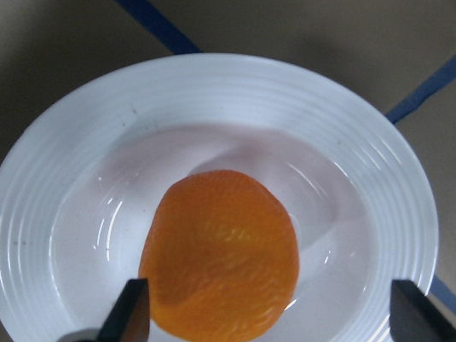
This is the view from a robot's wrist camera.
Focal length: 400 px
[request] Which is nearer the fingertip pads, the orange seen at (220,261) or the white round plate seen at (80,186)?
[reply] The orange
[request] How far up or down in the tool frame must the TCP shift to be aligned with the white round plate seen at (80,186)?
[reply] Up 1.5 inches
